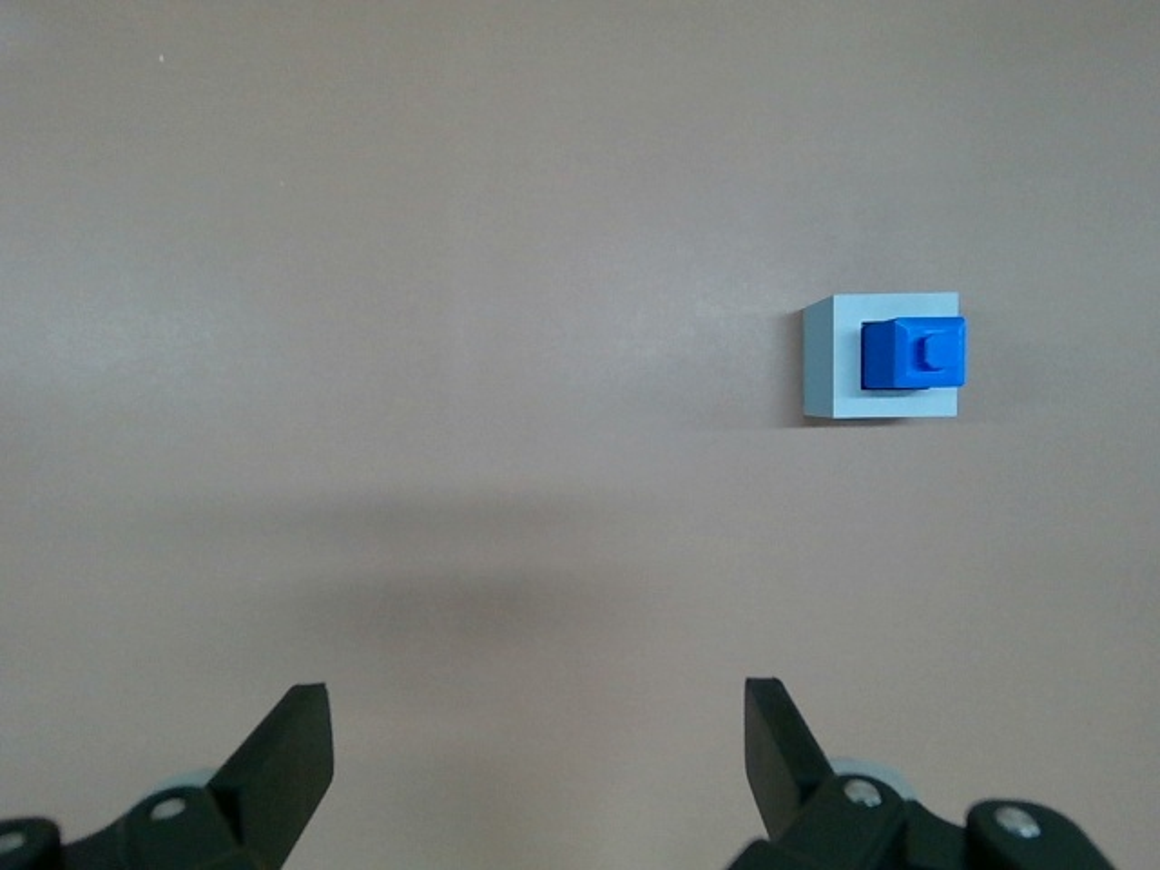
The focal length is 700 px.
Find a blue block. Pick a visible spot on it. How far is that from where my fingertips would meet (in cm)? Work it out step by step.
Where the fingertips would meet: pixel (544, 676), depth ≈ 15.5 cm
Blue block: pixel (908, 352), depth ≈ 44.6 cm
Ahead = object depth - fingertip depth = 44.6 - 15.5 = 29.1 cm
Right of the fingertips ≈ 21.5 cm
Down from the fingertips ≈ -10.7 cm
Straight-line distance = √(ahead² + right² + down²) = √(29.1² + 21.5² + (-10.7)²) = 37.7 cm
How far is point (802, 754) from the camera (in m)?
0.11
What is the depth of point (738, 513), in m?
0.59
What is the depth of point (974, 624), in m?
0.60
